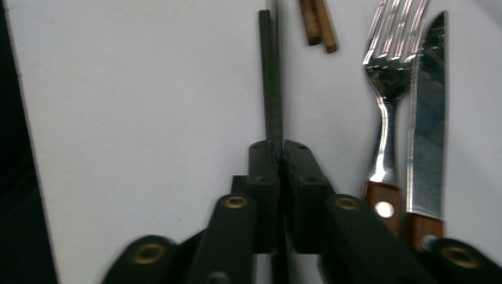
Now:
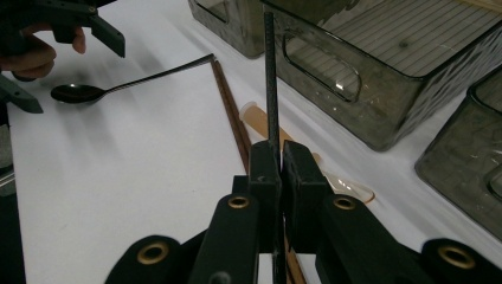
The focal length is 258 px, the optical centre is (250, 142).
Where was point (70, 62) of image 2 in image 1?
out of view
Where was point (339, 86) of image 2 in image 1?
out of view
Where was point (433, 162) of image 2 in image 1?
out of view
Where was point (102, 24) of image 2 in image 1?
out of view
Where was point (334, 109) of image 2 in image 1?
out of view
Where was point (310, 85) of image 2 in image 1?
out of view
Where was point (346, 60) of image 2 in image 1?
out of view
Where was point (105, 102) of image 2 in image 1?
out of view
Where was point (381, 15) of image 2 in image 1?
out of view
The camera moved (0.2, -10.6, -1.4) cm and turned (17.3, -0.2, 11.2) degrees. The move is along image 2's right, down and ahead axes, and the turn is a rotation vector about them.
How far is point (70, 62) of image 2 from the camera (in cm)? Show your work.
In image 1: out of view, so can't triangulate
Depth ≈ 34.9 cm
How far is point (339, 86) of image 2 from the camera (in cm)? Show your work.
In image 1: out of view, so can't triangulate
Depth ≈ 19.7 cm
